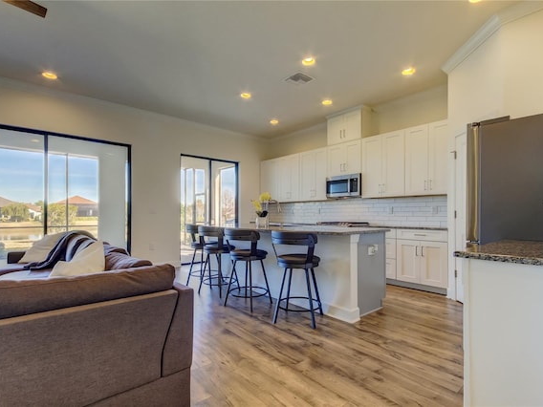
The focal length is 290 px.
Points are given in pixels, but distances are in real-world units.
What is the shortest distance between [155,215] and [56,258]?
250 cm

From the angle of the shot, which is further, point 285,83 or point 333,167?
point 333,167

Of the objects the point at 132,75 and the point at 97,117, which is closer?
the point at 132,75

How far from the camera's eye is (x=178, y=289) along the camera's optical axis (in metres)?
1.64

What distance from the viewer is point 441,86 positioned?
14.4 ft

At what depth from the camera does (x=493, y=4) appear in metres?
2.63

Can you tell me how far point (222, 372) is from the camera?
6.65 ft

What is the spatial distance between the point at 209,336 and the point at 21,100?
4.45 metres

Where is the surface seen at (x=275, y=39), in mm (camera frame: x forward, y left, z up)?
(3144, -47, 1801)

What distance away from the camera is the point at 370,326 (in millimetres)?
2801

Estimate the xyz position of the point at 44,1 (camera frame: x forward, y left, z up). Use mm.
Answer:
(2542, 2016, 1796)

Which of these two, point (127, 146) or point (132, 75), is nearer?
point (132, 75)

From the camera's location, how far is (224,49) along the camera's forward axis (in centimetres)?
334

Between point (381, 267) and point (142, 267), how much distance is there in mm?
2657

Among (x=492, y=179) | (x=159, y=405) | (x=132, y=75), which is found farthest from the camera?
(x=132, y=75)

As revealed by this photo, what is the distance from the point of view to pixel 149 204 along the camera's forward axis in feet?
18.0

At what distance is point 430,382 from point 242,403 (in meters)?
1.23

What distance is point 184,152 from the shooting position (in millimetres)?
6011

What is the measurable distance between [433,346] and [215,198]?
5358 mm

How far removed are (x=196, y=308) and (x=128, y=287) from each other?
80.0 inches

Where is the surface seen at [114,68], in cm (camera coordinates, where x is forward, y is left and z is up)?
(378, 207, 179)

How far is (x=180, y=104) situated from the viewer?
509cm

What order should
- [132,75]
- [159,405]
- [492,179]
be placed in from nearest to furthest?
[159,405] → [492,179] → [132,75]
